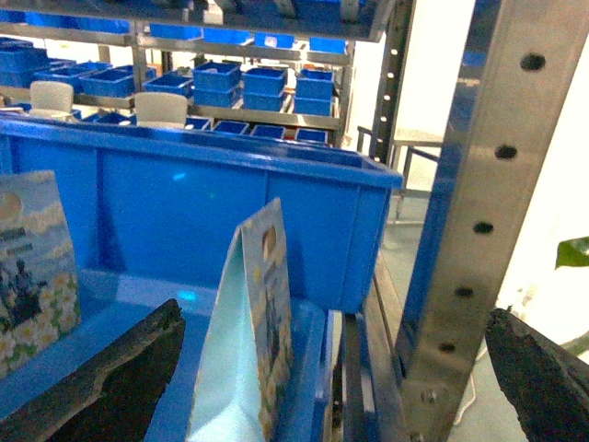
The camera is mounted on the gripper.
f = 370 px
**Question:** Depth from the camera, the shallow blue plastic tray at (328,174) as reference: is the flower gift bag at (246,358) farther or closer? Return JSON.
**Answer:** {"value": "closer"}

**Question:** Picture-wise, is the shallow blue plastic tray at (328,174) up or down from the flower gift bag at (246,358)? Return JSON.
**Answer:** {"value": "up"}

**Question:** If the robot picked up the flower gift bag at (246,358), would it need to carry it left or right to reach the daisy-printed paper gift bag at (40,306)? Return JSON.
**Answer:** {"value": "left"}

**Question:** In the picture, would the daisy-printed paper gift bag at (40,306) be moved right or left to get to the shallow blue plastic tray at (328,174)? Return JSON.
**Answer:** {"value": "right"}

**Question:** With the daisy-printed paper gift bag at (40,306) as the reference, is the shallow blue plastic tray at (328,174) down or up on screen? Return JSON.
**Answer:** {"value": "up"}

